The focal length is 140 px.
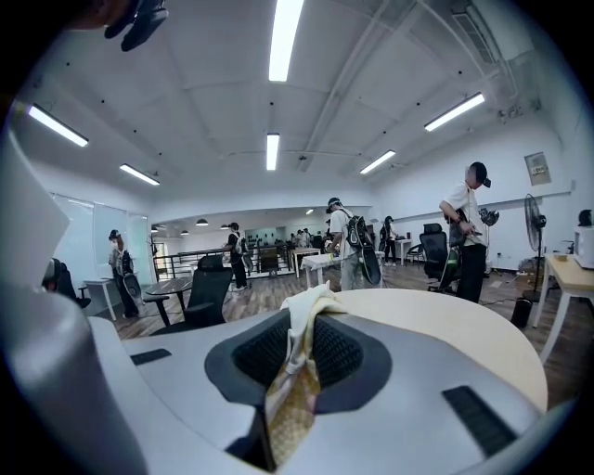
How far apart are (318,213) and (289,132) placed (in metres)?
4.127

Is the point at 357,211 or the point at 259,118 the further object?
the point at 357,211

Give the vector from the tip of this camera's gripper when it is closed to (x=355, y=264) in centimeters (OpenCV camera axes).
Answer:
(76.7, 25.4, 163.8)

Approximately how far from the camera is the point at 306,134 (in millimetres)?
3421

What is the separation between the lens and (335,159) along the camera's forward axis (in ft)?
15.159

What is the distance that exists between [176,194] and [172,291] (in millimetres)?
5176

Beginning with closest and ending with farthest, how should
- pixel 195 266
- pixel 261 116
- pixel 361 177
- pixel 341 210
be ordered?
1. pixel 341 210
2. pixel 261 116
3. pixel 195 266
4. pixel 361 177

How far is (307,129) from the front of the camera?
3.200 m

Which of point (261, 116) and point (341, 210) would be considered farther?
point (261, 116)

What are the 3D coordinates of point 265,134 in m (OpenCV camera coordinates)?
(-0.873, -3.011, 3.289)

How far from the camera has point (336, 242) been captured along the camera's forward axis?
1.902 meters

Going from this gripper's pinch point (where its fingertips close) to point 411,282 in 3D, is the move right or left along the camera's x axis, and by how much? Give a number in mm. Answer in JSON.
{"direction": "right", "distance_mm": 2932}

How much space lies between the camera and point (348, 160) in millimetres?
4720

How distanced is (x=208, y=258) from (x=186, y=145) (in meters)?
4.084

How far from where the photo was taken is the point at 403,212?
470.8 cm

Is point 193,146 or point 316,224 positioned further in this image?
point 316,224

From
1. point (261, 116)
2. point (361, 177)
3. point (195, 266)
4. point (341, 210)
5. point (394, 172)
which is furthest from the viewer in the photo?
point (361, 177)

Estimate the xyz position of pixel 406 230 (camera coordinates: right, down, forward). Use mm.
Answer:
(4415, -450, 4818)

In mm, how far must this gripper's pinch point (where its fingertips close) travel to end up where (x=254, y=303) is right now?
3096

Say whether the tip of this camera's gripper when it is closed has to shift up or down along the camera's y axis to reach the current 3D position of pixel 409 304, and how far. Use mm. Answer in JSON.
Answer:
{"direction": "down", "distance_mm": 271}

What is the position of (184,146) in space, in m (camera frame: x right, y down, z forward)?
(-3.374, -2.860, 3.001)

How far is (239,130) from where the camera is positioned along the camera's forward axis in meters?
3.025

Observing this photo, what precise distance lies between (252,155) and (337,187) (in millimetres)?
3651

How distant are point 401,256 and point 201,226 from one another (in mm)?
8588

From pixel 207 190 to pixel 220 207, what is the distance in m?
0.871

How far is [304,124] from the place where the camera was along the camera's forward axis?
9.932 feet

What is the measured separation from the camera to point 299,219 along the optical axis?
6788mm
